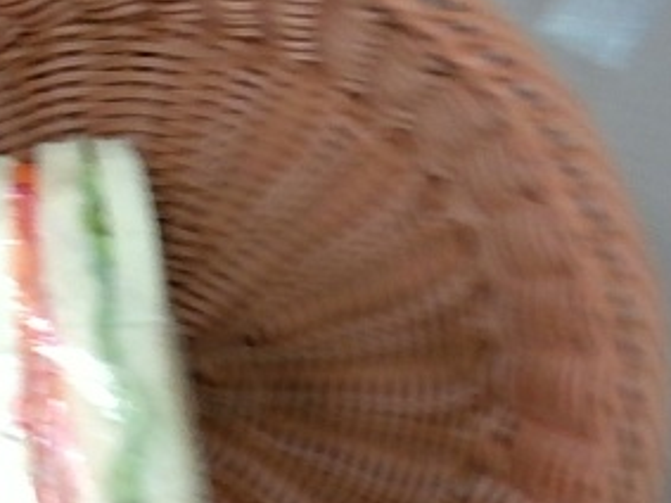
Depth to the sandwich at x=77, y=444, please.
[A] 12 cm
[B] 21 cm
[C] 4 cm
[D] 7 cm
B
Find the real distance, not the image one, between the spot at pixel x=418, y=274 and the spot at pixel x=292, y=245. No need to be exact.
4 cm
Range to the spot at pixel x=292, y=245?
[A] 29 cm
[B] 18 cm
A
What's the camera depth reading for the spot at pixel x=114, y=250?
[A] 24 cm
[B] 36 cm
A
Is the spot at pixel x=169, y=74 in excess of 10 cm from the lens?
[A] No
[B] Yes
B
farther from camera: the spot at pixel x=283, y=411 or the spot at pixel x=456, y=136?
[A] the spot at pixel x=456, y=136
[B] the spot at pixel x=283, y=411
B
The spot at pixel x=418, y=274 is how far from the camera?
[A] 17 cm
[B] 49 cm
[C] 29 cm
C
